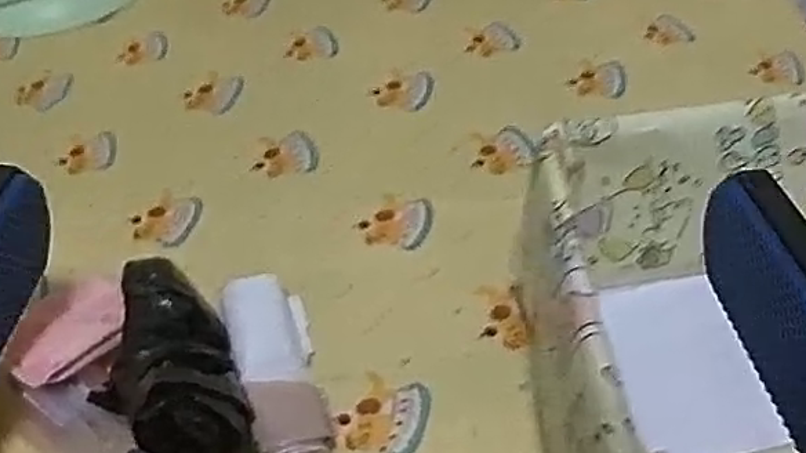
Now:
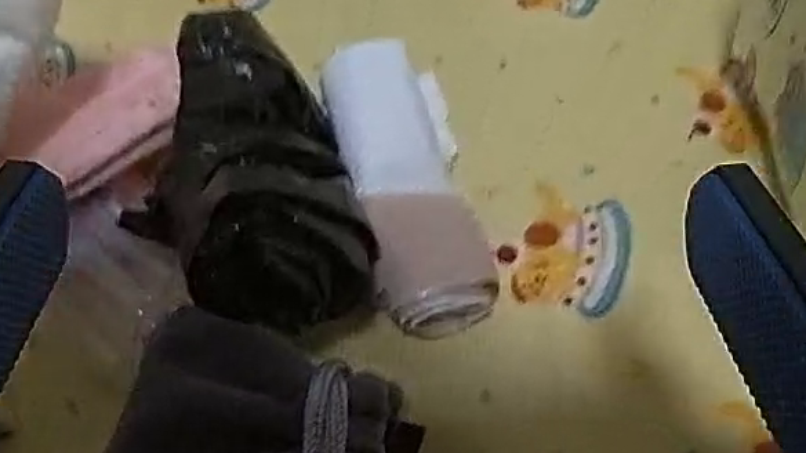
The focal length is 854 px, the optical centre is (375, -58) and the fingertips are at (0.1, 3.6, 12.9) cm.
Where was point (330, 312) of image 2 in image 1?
out of view
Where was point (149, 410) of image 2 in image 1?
out of view
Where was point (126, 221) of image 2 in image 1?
[92, 398]
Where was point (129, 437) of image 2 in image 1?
out of view
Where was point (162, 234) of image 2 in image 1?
[115, 407]
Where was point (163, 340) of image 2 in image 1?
out of view
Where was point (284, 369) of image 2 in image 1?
out of view
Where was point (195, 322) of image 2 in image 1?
out of view
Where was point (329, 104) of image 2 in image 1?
[225, 317]
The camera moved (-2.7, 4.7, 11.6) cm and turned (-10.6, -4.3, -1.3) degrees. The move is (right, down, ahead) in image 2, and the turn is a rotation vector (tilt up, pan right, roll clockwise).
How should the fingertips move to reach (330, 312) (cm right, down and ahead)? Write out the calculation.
In image 1: out of view, so can't triangulate
Depth by eye ≈ 16.5 cm
Right of the camera ≈ -0.9 cm
Down from the camera ≈ 7.7 cm
Offset = (right, down, depth) - fingertips = (-0.9, 7.7, 16.5) - (0.1, 3.6, 12.9) = (-1.0, 4.1, 3.6) cm
Is that point where the fingertips would close? no
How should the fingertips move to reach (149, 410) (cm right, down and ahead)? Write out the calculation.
In image 1: out of view, so can't triangulate
Depth by eye ≈ 14.4 cm
Right of the camera ≈ -4.4 cm
Down from the camera ≈ 9.1 cm
Offset = (right, down, depth) - fingertips = (-4.4, 9.1, 14.4) - (0.1, 3.6, 12.9) = (-4.5, 5.5, 1.5) cm
Is that point where the fingertips would close? no
